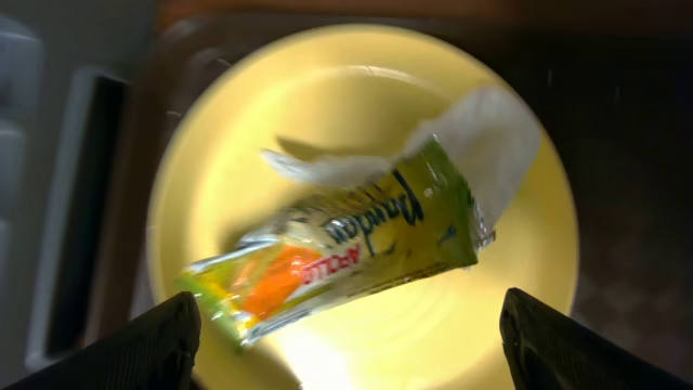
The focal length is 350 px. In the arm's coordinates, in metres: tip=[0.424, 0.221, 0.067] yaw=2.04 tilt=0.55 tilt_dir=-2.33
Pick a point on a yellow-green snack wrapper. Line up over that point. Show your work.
Yellow-green snack wrapper: pixel (364, 238)
Going straight down, the gripper lands at: (367, 291)
Error right in the image ≈ -0.001 m
Error up in the image ≈ 0.021 m
Image right, in the arm's axes = (cos(yaw), sin(yaw)) = (cos(2.04), sin(2.04)) = (-0.452, 0.892)
Image up, in the arm's axes = (-sin(yaw), cos(yaw)) = (-0.892, -0.452)
Move = error right * image right + error up * image up = -0.001 * (-0.452, 0.892) + 0.021 * (-0.892, -0.452) = (-0.018, -0.010) m
New position = tip + move = (0.424, 0.221) + (-0.018, -0.010) = (0.406, 0.211) m
Length of the move = sqrt((-0.018)^2 + (-0.010)^2) = 0.021 m
Lined up to begin with (within 0.02 m)? 0.021 >= 0.02, so no
